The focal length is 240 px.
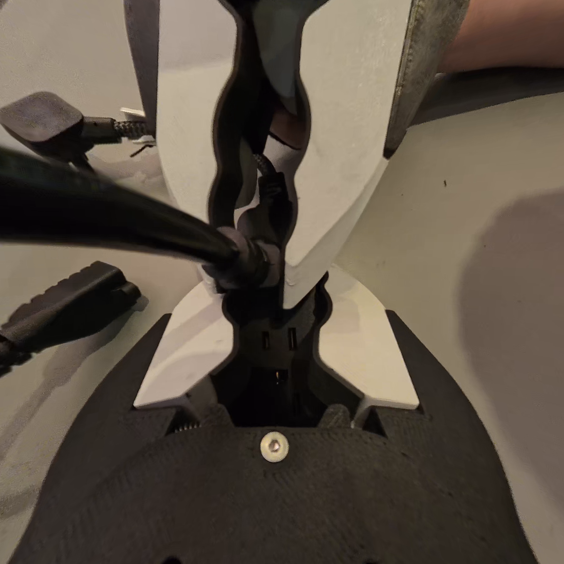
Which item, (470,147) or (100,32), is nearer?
(470,147)

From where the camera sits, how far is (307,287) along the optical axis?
0.274ft

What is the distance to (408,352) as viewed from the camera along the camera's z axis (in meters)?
0.075

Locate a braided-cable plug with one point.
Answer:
[42, 122]

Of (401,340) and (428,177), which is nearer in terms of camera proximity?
(401,340)

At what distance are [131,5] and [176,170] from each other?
0.048 metres

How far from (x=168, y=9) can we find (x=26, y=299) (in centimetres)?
17.6

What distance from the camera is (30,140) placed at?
12.6cm

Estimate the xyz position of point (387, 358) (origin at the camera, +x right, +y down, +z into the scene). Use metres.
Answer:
(0.033, 0.024, 0.073)

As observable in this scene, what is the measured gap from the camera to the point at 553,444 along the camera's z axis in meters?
0.122

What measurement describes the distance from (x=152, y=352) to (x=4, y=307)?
0.150 meters

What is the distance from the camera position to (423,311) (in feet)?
0.468

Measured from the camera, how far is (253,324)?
0.112m

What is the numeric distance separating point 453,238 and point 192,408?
0.175m

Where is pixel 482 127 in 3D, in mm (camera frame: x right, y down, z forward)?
(150, -115, 177)

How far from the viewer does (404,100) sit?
0.206ft

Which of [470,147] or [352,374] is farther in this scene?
[470,147]

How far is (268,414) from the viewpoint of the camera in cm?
11.0

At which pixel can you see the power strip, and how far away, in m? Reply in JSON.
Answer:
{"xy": [276, 345], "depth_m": 0.113}
